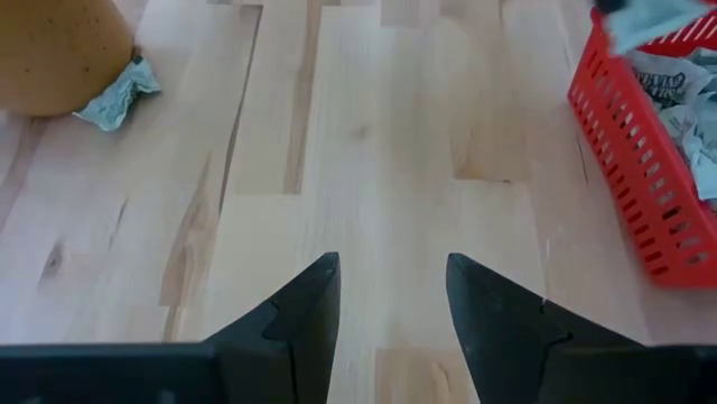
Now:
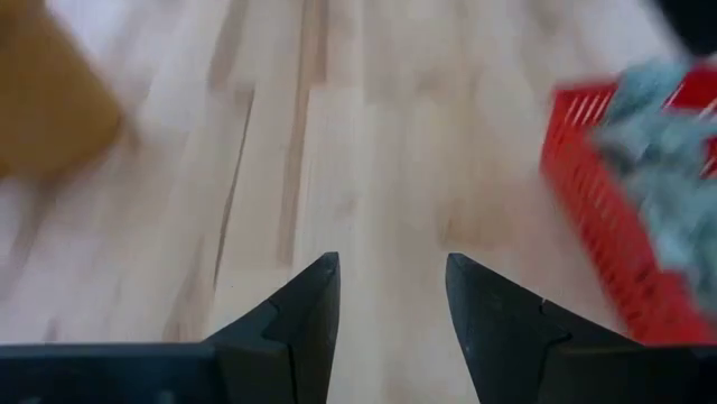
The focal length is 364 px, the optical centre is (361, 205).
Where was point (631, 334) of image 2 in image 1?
[647, 275]
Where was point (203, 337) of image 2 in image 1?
[209, 261]
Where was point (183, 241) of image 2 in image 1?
[187, 165]
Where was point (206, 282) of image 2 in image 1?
[212, 207]
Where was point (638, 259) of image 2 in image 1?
[669, 196]
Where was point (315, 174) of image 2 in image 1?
[325, 100]
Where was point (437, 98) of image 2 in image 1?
[460, 21]
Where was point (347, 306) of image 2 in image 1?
[357, 236]
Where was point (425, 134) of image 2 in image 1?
[445, 60]
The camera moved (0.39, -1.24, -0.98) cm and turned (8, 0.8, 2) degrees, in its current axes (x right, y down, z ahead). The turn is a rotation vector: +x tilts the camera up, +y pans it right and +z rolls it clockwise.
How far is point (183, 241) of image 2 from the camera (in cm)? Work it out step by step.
In image 1: (187, 165)
Lens distortion: small
With the camera's turn undone = (187, 165) rotated by (-8, -0.8, -2) degrees = (181, 222)
Shift in y = 222 - 241 = -19 px
Pixels from centre = 222 - 205 = 17 px
Depth = (focal length × move down - pixels from centre × move ahead) / shift = (364 × (-1.24) - 17 × (-0.98)) / (-19) = (-451.36 - (-16.66)) / (-19) = -434.7 / (-19) = 22.9 cm
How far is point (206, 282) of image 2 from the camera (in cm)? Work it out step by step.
In image 1: (212, 207)
Lens distortion: small
With the camera's turn undone = (212, 207) rotated by (-8, -0.8, -2) degrees = (205, 264)
Shift in y = 264 - 282 = -18 px
Pixels from centre = 264 - 205 = 59 px
Depth = (focal length × move down - pixels from centre × move ahead) / shift = (364 × (-1.24) - 59 × (-0.98)) / (-18) = (-451.36 - (-57.82)) / (-18) = -393.54 / (-18) = 21.9 cm
